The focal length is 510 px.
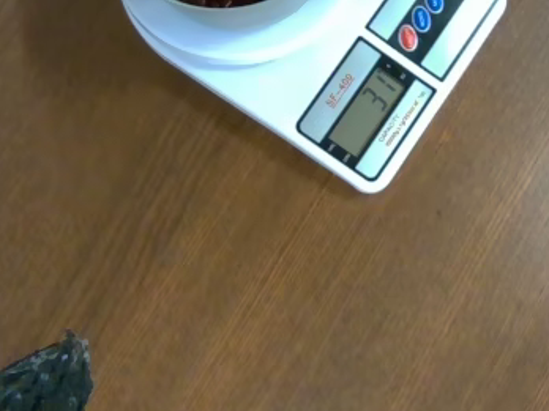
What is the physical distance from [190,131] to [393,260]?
0.146 meters

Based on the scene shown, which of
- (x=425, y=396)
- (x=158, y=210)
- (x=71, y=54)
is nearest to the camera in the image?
(x=425, y=396)

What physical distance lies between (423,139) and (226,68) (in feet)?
0.406

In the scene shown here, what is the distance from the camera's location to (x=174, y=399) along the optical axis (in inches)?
11.83

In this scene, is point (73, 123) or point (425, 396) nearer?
point (425, 396)

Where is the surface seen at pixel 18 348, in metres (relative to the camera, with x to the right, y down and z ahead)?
(-0.147, 0.083, 0.316)

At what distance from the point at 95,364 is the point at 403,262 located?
0.613 ft

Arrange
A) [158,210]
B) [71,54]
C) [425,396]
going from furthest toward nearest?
1. [71,54]
2. [158,210]
3. [425,396]

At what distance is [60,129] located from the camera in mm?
332

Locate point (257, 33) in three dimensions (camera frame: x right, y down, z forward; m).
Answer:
(-0.008, -0.093, 0.278)

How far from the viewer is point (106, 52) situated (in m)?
0.336

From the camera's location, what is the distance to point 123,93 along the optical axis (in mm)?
330

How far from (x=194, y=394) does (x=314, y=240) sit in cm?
11.1

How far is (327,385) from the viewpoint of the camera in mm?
291

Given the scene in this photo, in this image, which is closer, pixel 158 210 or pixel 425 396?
pixel 425 396

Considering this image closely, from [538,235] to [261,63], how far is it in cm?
19.1

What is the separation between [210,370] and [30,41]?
0.774 ft

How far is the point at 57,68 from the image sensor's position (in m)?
0.338

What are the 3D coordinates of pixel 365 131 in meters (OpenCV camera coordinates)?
(0.053, -0.042, 0.290)

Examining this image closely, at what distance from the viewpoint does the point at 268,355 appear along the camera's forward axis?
0.297 meters

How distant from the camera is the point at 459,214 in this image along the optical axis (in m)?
0.294

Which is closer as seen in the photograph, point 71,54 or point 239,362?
point 239,362

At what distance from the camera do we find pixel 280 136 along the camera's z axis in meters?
0.295
